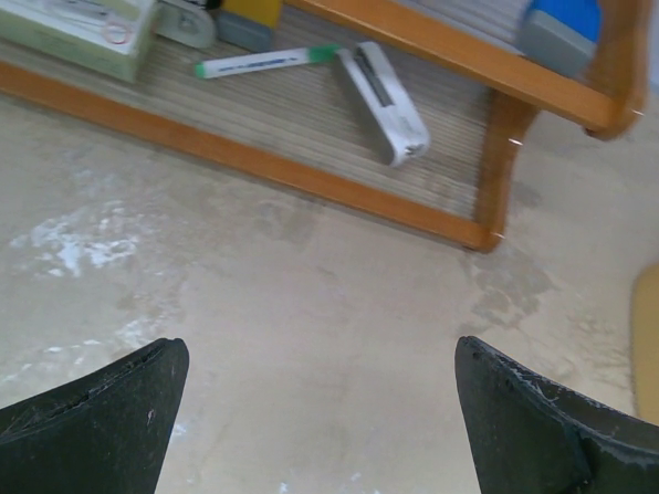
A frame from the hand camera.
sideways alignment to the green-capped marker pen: Left by 26 mm
